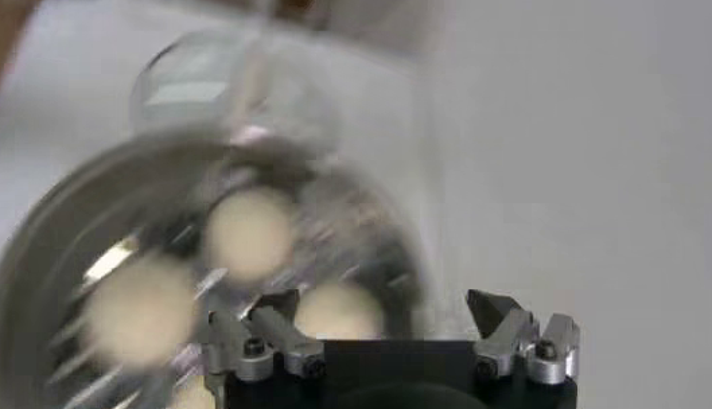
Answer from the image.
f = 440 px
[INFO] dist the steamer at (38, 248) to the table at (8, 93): 369 mm
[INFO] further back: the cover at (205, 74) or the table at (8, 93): The cover
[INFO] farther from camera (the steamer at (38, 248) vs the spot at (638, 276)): The spot at (638, 276)
